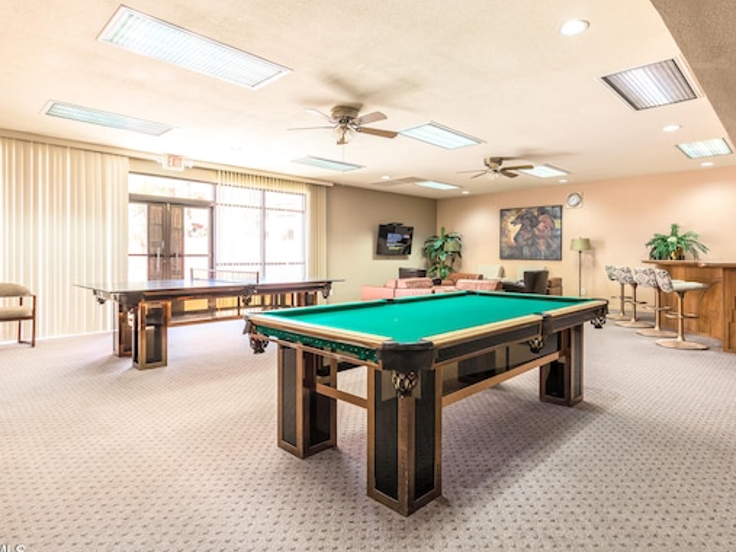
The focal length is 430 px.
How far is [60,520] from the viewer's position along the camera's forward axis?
1.93 m

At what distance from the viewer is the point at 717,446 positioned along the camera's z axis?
2492 millimetres

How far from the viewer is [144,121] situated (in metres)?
5.22

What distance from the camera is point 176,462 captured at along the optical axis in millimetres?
2457

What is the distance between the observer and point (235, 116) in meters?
4.97

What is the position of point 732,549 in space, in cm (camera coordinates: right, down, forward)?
(142, 106, 161)

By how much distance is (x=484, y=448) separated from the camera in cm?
257

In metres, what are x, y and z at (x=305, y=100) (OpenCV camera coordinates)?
(-0.63, -1.79, 4.38)

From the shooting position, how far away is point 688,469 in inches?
87.9

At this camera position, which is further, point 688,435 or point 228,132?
point 228,132

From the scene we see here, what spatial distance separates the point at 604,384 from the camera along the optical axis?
3.77 m

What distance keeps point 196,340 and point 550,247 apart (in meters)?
7.72

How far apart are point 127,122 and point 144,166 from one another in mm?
1976

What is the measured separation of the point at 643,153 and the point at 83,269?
8.65 m

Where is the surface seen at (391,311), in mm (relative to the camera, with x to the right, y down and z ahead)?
(171, 249, 3029)

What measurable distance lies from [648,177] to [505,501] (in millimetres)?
8470

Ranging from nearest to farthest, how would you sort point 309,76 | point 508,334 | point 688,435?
point 508,334
point 688,435
point 309,76

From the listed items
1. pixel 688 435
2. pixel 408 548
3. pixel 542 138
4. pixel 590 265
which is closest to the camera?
pixel 408 548

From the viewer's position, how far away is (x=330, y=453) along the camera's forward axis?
254 centimetres

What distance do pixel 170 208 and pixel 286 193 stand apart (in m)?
2.31

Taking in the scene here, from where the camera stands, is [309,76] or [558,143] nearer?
[309,76]

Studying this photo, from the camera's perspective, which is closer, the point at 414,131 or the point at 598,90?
the point at 598,90

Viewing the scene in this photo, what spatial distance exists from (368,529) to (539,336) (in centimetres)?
142
